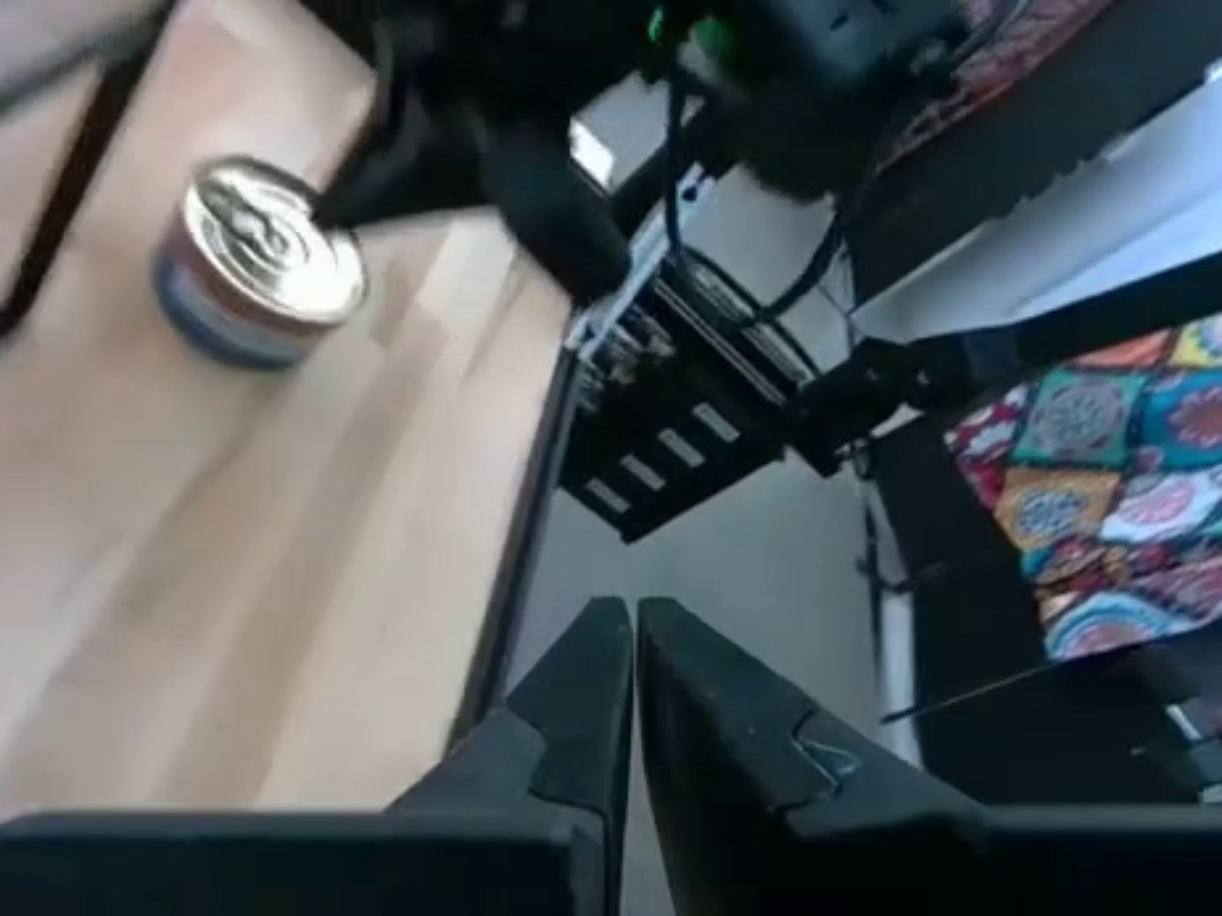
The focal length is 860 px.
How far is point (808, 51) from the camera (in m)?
0.264
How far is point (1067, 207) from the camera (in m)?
3.549
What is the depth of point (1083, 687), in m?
1.916
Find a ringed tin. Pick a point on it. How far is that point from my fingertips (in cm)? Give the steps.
Where the fingertips would meet: pixel (635, 632), depth ≈ 11.0 cm
Ringed tin: pixel (259, 278), depth ≈ 34.4 cm
Ahead = object depth - fingertip depth = 34.4 - 11.0 = 23.4 cm
Right of the fingertips ≈ -13.0 cm
Down from the fingertips ≈ -10.2 cm
Distance = √(ahead² + right² + down²) = √(23.4² + (-13.0)² + (-10.2)²) = 28.6 cm
